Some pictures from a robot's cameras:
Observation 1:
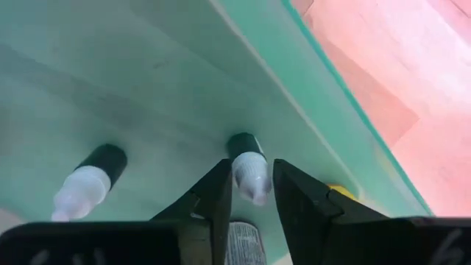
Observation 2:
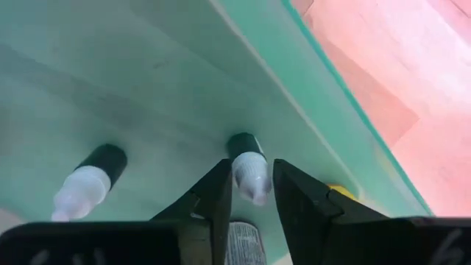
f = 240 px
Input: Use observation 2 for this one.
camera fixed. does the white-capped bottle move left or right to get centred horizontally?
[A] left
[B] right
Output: [B]
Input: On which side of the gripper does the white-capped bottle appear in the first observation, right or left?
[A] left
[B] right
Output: [A]
